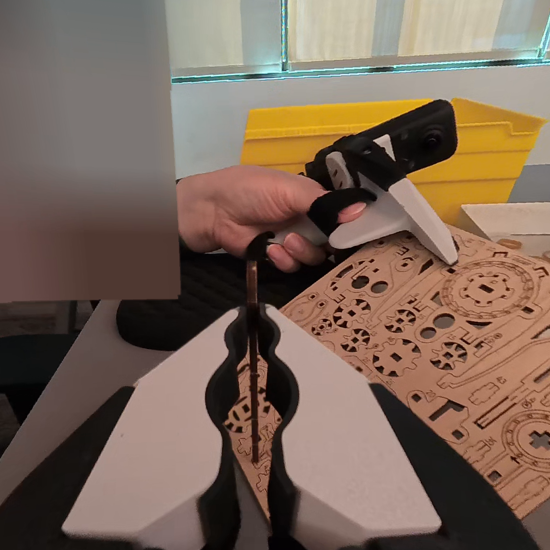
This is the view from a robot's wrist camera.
The actual distance between pixel column 480, row 49 and pixel column 344, row 439 is close to 316 centimeters.
The actual distance between pixel column 434, row 157 and pixel column 503, row 53 is close to 290 centimeters.
The actual distance between pixel column 322, row 485 and pixel column 536, row 64 is close to 326 centimeters.
The estimated depth of pixel column 503, row 53 from the camera is 269 centimeters.
